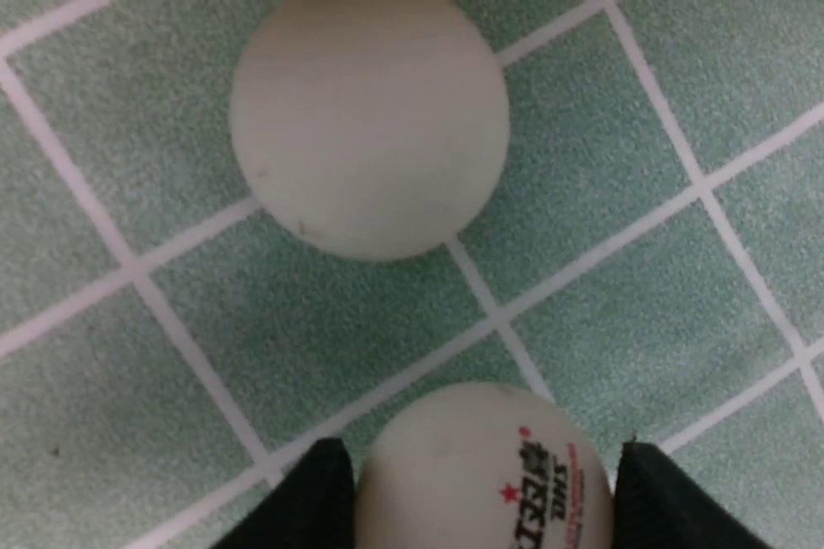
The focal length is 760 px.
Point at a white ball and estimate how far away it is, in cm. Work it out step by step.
Location: (369, 103)
Opposite edges: (231, 130), (508, 130)
Apparent size = 508 - 231 = 277 px
Actual size ~ 3.9 cm
Distance = focal length * actual size / apparent size = 760 * 3.9 / 277 = 10.7 cm
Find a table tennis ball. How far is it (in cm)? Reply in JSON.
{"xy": [485, 508], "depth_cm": 10.2}
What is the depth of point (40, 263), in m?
0.121
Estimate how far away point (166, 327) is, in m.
0.125
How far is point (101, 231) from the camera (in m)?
0.123
